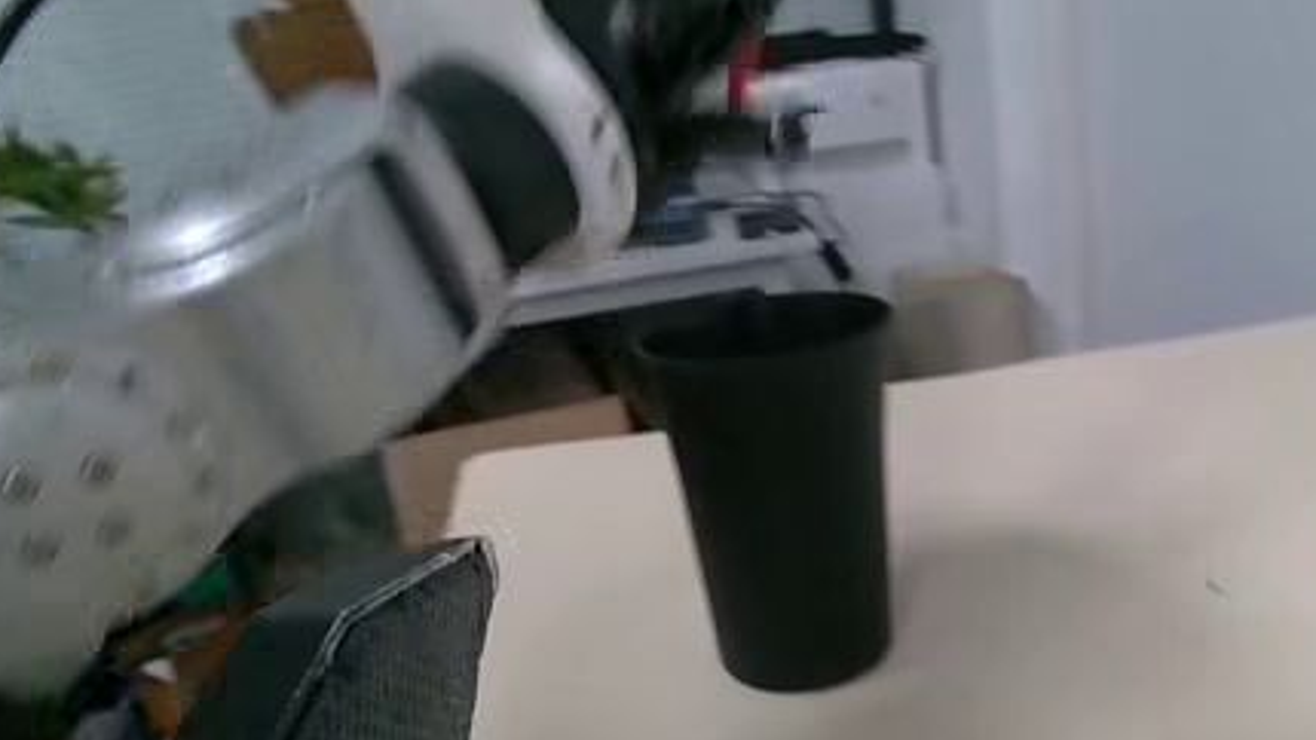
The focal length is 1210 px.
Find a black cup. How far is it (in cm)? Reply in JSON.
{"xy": [785, 548], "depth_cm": 35.7}
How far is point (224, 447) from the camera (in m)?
0.226
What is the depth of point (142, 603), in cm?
23.1
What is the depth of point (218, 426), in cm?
22.3
